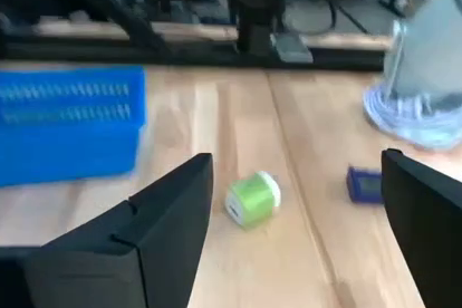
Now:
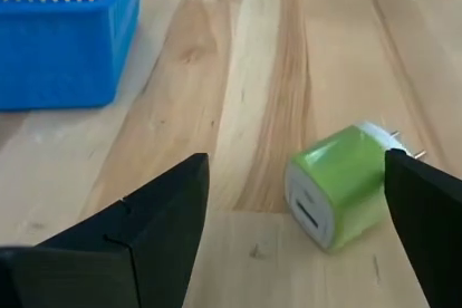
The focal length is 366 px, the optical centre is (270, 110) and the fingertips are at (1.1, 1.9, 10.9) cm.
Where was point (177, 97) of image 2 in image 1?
[165, 167]
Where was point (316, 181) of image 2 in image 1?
[238, 196]
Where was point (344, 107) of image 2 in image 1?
[253, 166]
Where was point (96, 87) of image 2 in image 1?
[127, 163]
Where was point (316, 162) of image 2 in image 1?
[237, 188]
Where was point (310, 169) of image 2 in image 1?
[235, 191]
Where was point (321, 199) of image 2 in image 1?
[240, 205]
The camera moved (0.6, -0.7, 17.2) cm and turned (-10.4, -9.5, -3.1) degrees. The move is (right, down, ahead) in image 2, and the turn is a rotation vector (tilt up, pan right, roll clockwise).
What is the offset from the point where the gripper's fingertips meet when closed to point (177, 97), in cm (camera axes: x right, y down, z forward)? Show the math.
In image 1: (165, 167)
Lens distortion: small
Corrected for the turn = (165, 167) rotated by (10.4, 9.5, 3.1) degrees = (228, 95)
Parallax in x = 228 - 177 = 51 px
Pixels from centre = 228 - 270 = -42 px
Depth = (focal length * move right - pixels from centre * move ahead) / parallax = (366 * 0.6 - (-42) * 17.2) / 51 = (219.6 - (-722.4)) / 51 = 942 / 51 = 18.5 cm
Right of the camera = (x - centre x) * depth / focal length = (177 - 270) * 18.5 / 366 = -4.7 cm
Down from the camera = (y - centre y) * depth / focal length = (97 - 110) * 18.5 / 366 = -0.7 cm
From the fingertips = (right, down, depth) - fingertips = (-4.7, -0.7, 18.5) - (1.1, 1.9, 10.9) = (-5.8, -2.6, 7.6) cm
If I closed now, would that point be between the fingertips? no
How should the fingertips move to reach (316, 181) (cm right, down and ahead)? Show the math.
In image 1: (238, 196)
Lens distortion: small
Corrected for the turn = (238, 196) rotated by (10.4, 9.5, 3.1) degrees = (296, 128)
Parallax in y = 128 - 181 = -53 px
Pixels from centre = 128 - 110 = 18 px
Depth = (focal length * move down - pixels from centre * move ahead) / parallax = (366 * (-0.7) - 18 * 17.2) / (-53) = (-256.2 - 309.6) / (-53) = -565.8 / (-53) = 10.7 cm
Right of the camera = (x - centre x) * depth / focal length = (316 - 270) * 10.7 / 366 = 1.3 cm
Down from the camera = (y - centre y) * depth / focal length = (181 - 110) * 10.7 / 366 = 2.1 cm
From the fingertips = (right, down, depth) - fingertips = (1.3, 2.1, 10.7) - (1.1, 1.9, 10.9) = (0.2, 0.2, -0.2) cm
If I closed now, would that point be between the fingertips? yes
